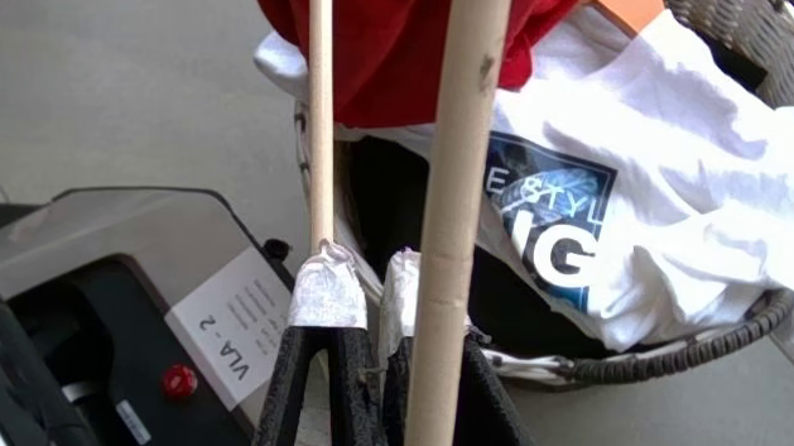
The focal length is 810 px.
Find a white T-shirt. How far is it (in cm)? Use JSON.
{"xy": [687, 198], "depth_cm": 53.3}
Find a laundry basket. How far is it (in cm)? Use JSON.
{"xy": [727, 3], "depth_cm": 59.3}
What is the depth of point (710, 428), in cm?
82.7
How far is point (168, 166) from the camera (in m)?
1.028
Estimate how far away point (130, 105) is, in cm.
105.8
